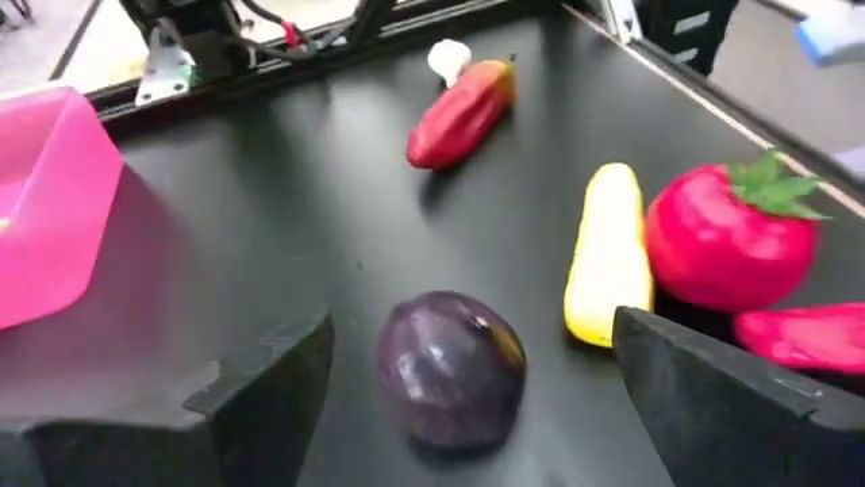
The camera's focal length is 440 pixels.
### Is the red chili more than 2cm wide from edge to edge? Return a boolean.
True

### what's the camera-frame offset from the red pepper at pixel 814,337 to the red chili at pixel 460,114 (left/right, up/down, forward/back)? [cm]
13.7cm to the left, 13.5cm up and 14.6cm forward.

